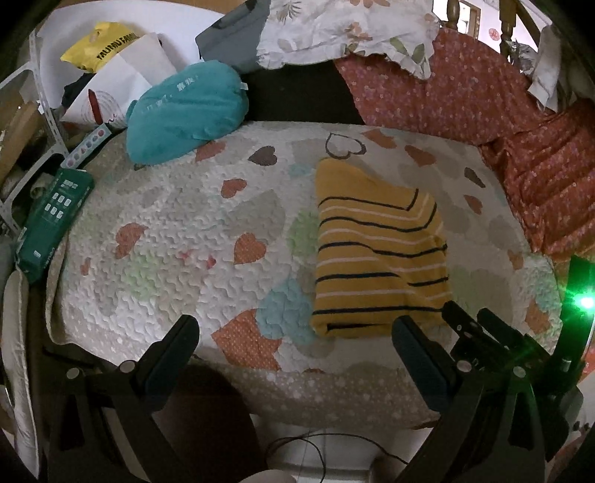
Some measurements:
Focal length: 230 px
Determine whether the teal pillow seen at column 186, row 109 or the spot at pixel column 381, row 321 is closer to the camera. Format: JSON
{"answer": "spot at pixel column 381, row 321"}

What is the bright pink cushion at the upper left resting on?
The cushion is teal, not pink.

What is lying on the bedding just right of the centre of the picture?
It is a folded yellow garment.

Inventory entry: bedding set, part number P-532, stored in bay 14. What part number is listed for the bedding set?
The bedding set's part number is P-532.

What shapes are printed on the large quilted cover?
Hearts in several colours

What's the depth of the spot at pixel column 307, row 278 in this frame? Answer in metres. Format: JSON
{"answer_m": 0.330}

